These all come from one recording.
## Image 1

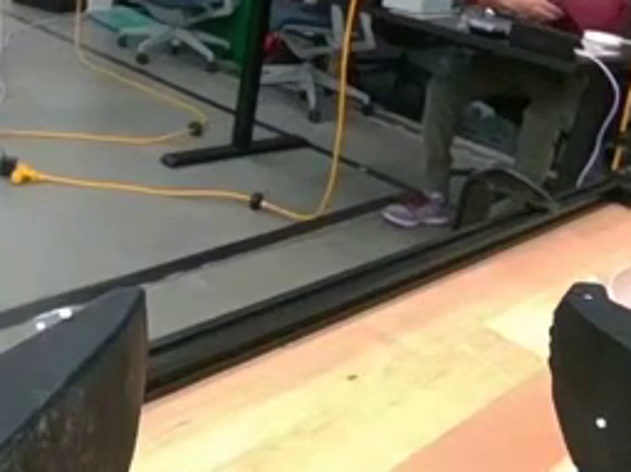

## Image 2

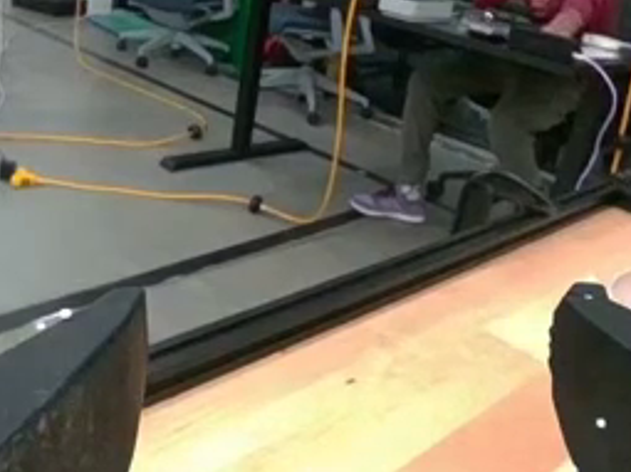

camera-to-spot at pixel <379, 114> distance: 12 feet
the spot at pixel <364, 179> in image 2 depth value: 10 feet
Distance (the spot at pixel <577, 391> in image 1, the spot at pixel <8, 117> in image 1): 10 feet
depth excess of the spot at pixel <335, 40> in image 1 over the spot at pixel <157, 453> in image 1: 10 feet
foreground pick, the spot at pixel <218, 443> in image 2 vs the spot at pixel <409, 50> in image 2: The spot at pixel <218, 443> in image 2
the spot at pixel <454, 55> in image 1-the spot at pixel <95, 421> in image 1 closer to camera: The spot at pixel <95, 421> in image 1
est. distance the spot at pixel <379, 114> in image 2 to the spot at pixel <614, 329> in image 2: 12 feet
